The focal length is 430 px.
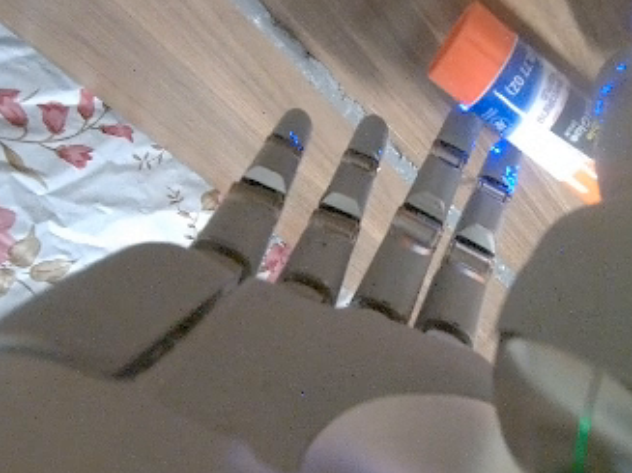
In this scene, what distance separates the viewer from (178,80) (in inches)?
11.50

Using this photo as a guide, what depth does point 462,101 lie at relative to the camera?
0.133 m

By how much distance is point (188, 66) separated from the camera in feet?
0.883

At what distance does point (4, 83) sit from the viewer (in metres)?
0.381

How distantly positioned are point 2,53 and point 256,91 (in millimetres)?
244

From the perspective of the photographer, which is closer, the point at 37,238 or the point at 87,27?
the point at 87,27

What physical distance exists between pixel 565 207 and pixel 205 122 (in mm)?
248

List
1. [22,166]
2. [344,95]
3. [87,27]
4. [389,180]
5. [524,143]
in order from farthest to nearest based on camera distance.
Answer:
[22,166] → [87,27] → [389,180] → [344,95] → [524,143]

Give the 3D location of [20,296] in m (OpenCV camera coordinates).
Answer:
(-0.218, 0.040, 0.389)

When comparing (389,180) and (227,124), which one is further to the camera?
(227,124)

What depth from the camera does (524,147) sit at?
0.435ft

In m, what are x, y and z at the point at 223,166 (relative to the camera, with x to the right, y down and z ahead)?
(-0.074, -0.055, 0.387)

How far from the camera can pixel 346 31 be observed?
0.174 metres

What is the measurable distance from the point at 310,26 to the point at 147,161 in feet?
0.924

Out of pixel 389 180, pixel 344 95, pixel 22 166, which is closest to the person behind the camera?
pixel 344 95

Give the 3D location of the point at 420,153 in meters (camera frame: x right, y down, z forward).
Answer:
(0.054, -0.040, 0.215)

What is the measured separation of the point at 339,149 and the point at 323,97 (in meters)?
0.041

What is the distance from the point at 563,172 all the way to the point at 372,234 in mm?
214

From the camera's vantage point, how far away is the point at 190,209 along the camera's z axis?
1.450ft

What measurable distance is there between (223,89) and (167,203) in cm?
18.5

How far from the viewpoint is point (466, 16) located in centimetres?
12.1

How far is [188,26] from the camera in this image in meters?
0.234
